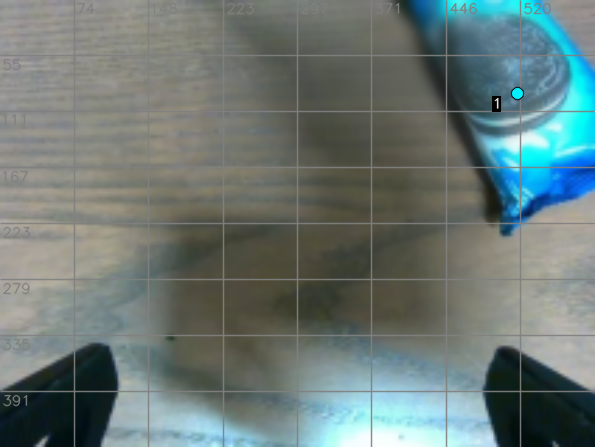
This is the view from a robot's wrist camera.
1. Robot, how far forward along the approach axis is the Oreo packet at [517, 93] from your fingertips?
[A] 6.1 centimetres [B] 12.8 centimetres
[A]
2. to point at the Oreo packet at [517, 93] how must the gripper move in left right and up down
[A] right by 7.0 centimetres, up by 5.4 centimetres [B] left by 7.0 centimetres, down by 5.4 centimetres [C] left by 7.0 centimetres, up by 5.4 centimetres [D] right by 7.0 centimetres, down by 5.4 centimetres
[A]
